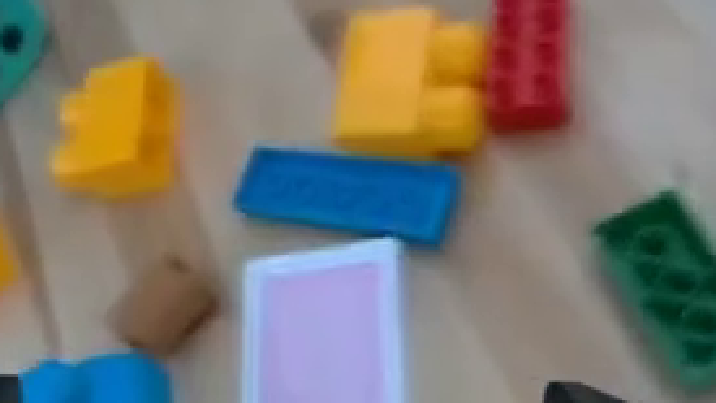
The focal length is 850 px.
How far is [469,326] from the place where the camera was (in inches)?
13.44

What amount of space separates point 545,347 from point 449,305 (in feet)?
0.132

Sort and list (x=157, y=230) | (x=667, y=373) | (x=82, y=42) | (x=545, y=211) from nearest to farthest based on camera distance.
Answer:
1. (x=667, y=373)
2. (x=545, y=211)
3. (x=157, y=230)
4. (x=82, y=42)

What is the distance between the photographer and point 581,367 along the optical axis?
12.68 inches

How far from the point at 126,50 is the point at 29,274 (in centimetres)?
14.2

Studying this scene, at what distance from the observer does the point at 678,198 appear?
0.318 m

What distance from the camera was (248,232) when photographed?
39.4 centimetres

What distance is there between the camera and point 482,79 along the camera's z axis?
1.233 ft

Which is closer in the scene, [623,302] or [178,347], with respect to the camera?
[623,302]

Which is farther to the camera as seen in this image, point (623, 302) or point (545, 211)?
point (545, 211)

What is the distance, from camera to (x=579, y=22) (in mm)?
393

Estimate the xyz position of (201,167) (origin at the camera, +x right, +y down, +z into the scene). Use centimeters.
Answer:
(-7.9, -1.7, 42.1)

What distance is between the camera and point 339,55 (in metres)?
0.426

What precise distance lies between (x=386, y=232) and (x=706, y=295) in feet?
0.391

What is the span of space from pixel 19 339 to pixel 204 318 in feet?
0.351

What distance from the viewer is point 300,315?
34.5 centimetres

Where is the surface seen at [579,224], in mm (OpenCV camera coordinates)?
(84, 10, 349)

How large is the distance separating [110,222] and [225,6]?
13.7 centimetres

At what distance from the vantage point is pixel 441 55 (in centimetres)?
37.3

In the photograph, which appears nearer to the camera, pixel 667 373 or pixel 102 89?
pixel 667 373

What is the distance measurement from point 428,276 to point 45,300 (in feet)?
0.645

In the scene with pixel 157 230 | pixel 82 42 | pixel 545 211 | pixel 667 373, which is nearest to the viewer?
pixel 667 373

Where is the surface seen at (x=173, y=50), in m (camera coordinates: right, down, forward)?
(-0.104, -0.084, 0.467)
